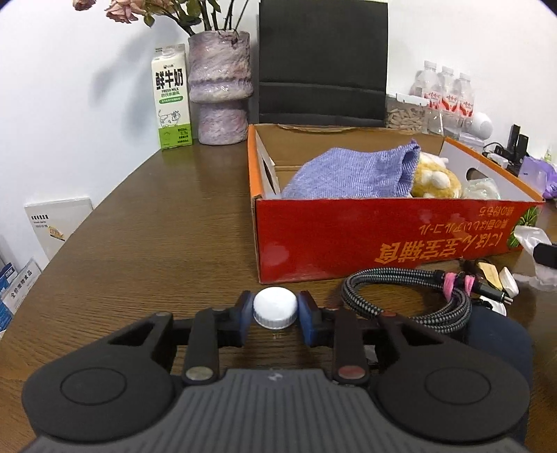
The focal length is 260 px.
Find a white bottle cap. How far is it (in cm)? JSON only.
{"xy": [275, 307], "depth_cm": 15.0}
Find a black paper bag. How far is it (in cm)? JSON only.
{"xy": [322, 63], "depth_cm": 42.0}
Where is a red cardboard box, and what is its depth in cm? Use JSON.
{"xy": [383, 240], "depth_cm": 17.5}
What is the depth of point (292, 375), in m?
0.059
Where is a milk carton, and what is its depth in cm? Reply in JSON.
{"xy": [171, 96], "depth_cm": 46.2}
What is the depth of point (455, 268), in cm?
19.7
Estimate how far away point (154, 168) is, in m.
0.418
